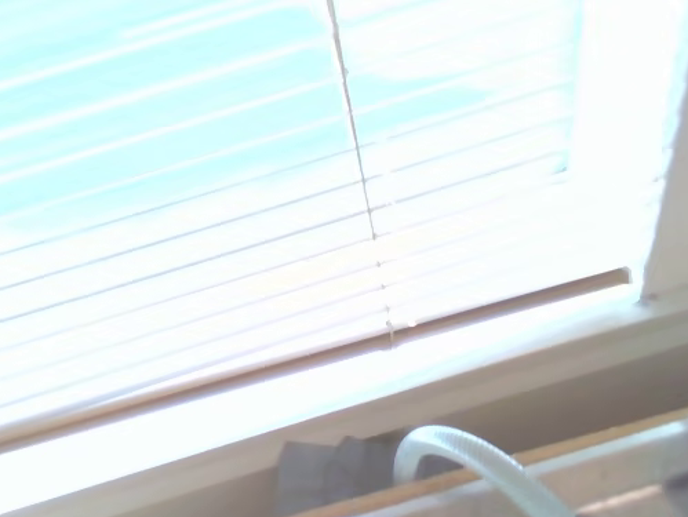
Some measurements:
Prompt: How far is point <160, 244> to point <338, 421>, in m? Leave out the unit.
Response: 0.170

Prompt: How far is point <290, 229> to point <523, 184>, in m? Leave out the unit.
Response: 0.120

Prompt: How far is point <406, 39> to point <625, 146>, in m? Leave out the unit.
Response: 0.141

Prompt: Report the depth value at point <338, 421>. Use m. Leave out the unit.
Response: 0.493

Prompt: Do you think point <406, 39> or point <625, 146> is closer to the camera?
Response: point <406, 39>

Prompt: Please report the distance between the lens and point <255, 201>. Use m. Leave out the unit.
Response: 0.383

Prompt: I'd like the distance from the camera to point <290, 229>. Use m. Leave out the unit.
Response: 0.399

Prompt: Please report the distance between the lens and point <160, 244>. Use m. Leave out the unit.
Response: 0.388

